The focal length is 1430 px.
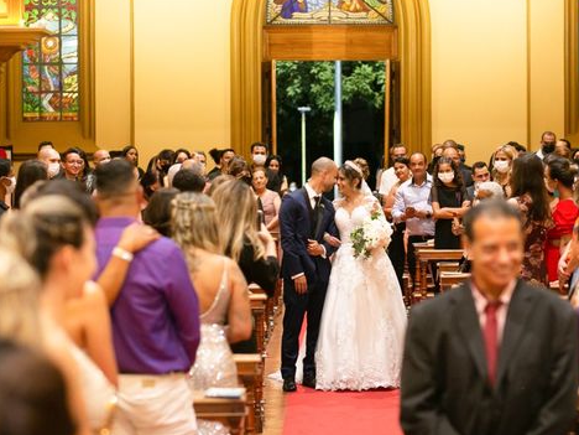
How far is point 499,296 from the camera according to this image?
4825 millimetres

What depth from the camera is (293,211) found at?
11.9 m

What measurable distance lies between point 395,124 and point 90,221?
1819cm

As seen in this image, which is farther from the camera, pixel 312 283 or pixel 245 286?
pixel 312 283

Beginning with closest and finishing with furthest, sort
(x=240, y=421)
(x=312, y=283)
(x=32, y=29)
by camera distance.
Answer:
(x=240, y=421) < (x=312, y=283) < (x=32, y=29)

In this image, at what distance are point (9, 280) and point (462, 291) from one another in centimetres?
223

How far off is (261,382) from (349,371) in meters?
1.66

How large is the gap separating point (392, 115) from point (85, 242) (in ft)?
61.8

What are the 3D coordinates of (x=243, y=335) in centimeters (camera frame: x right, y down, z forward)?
(-23, 58, 707)

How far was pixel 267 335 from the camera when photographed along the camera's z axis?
47.4 ft

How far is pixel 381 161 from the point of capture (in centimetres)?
2475

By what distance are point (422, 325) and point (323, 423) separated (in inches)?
238

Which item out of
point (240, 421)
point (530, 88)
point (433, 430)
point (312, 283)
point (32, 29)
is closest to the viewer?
point (433, 430)

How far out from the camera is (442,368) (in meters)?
4.81

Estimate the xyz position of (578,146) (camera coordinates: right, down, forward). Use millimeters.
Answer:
(4568, -1115, 22557)

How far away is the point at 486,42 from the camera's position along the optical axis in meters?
22.7

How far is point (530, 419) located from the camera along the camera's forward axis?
15.7 feet

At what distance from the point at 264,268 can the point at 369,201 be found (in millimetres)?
3578

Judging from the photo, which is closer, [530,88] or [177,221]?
[177,221]

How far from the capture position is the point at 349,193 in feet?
40.2

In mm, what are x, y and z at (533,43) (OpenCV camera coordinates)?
(3888, -2756, 22690)

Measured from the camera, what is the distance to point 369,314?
12126 millimetres
